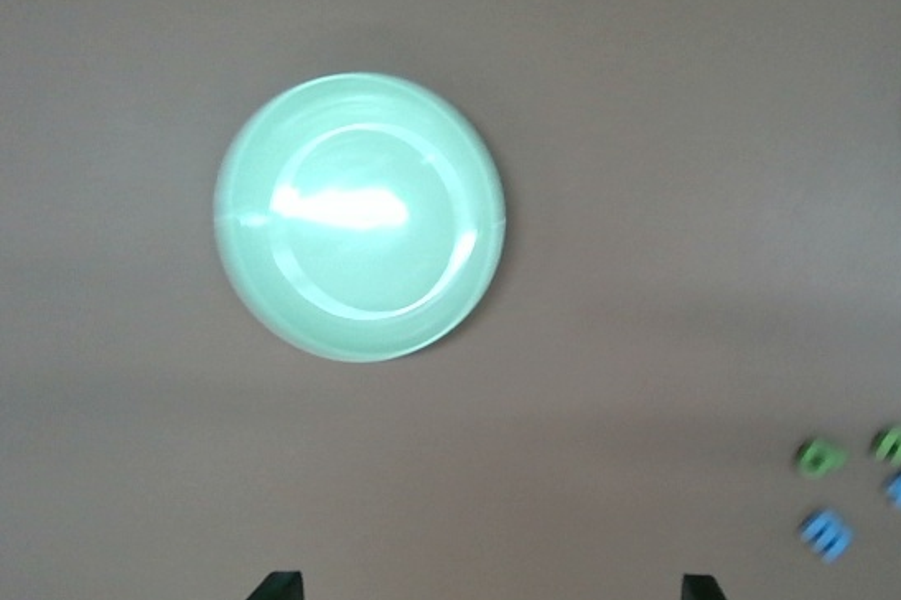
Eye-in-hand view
1. Does the green plate fit in 9 centimetres of space side to side? (Y/N)
N.
2. what is distance of the green plate to the camera
Approximately 47.1 centimetres.
